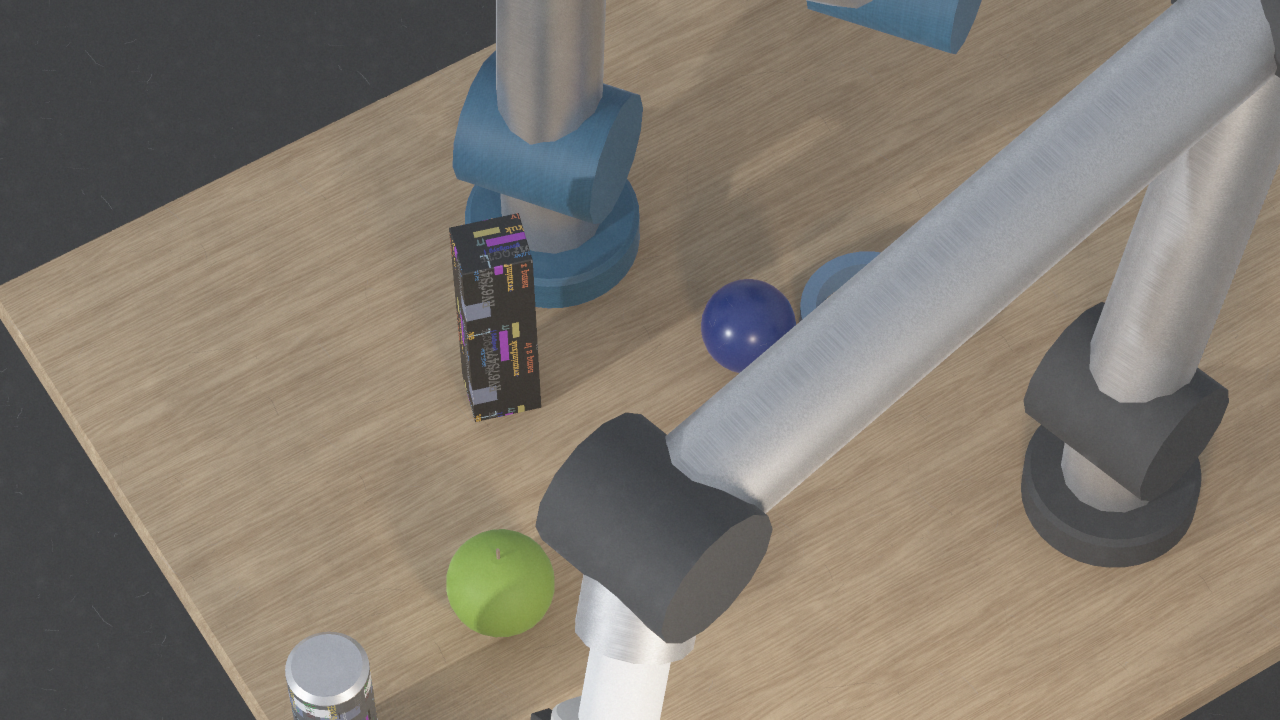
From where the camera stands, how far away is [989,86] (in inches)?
105.00

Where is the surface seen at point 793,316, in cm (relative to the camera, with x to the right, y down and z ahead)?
(10.7, -3.0, 249.9)

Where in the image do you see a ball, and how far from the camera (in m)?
(744, 322), 2.475 m

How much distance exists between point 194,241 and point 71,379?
14.3 centimetres

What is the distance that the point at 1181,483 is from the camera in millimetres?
2432

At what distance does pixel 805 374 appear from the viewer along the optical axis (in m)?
2.030

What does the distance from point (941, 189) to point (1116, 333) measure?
34.6 centimetres

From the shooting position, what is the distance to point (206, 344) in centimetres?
254.5

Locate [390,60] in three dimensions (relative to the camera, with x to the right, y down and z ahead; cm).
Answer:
(-26.7, -32.1, 382.8)

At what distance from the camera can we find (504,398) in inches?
98.03

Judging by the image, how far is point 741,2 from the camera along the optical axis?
8.904ft

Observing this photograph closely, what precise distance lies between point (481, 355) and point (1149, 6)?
2.040 feet

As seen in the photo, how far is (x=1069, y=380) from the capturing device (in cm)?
234.0

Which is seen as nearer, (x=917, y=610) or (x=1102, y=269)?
(x=917, y=610)

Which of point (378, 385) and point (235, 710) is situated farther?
point (235, 710)

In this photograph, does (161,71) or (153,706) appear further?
(161,71)

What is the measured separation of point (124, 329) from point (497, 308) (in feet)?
1.029

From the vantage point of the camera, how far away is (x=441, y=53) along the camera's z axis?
12.573ft
